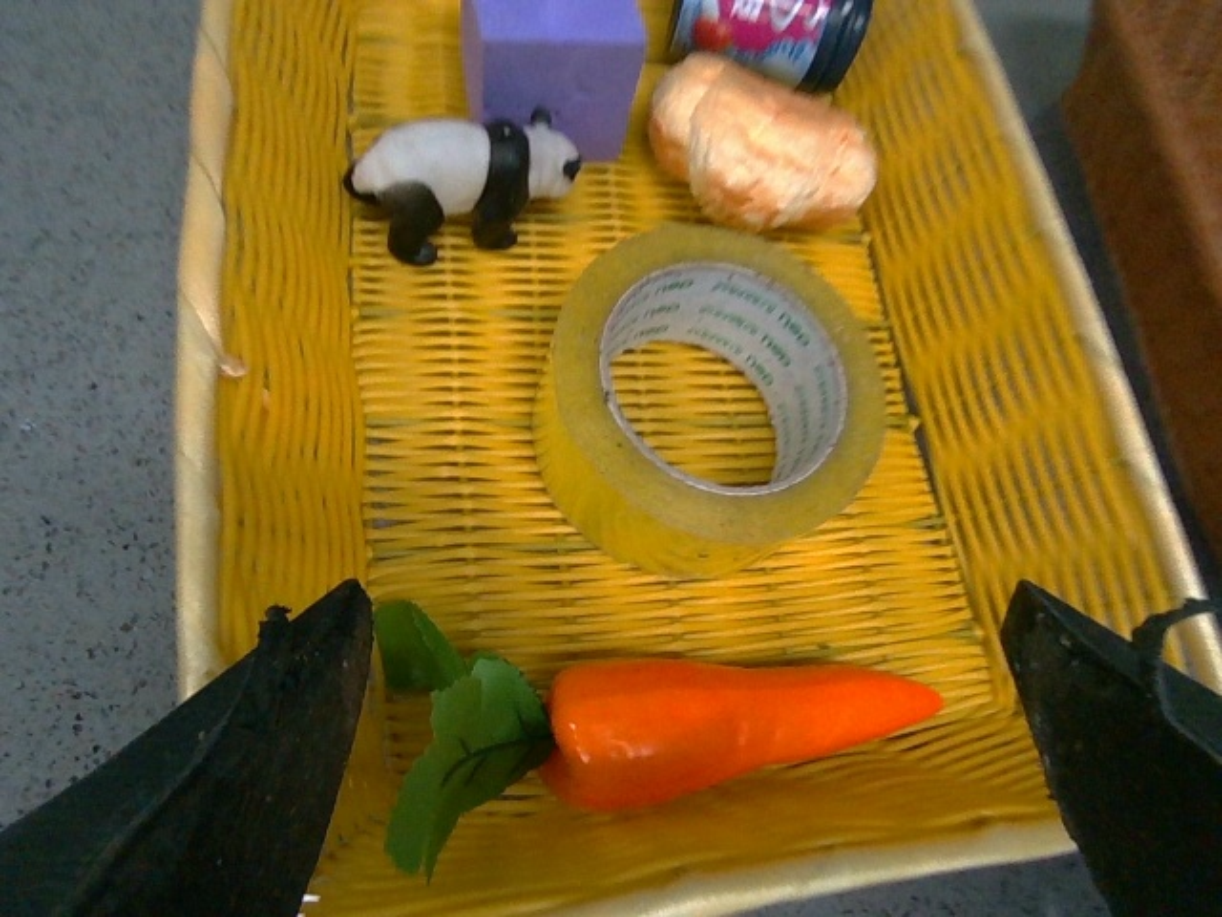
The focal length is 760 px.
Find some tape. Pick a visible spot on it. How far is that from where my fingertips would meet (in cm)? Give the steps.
Where the fingertips would meet: at (687, 608), depth ≈ 10.2 cm
Tape: at (722, 291), depth ≈ 26.4 cm
Ahead = object depth − fingertip depth = 26.4 − 10.2 = 16.2 cm
Right of the fingertips ≈ 2.9 cm
Down from the fingertips ≈ -8.0 cm
Straight-line distance = √(ahead² + right² + down²) = √(16.2² + 2.9² + (-8.0)²) = 18.3 cm
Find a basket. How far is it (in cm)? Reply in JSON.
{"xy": [358, 386], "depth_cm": 26.2}
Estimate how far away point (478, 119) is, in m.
0.285
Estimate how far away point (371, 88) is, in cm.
31.1
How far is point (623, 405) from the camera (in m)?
0.287
